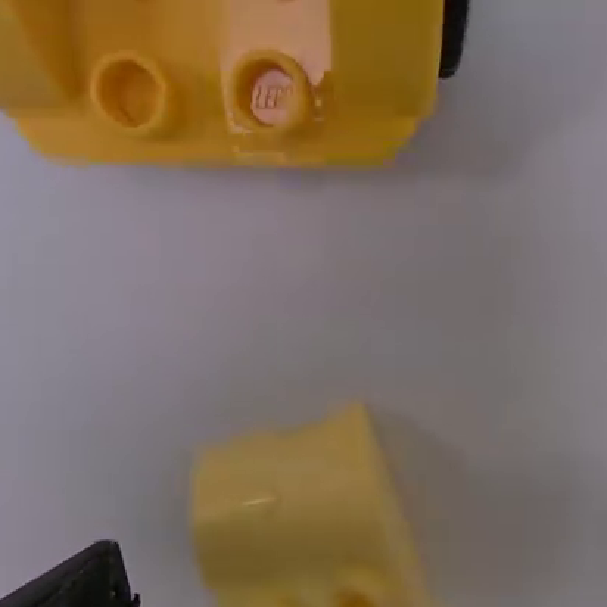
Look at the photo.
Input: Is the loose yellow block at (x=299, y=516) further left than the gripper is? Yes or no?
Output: Yes
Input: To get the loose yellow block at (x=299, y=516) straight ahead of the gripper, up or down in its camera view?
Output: Up
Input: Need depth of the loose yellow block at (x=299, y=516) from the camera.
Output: 8.6 centimetres
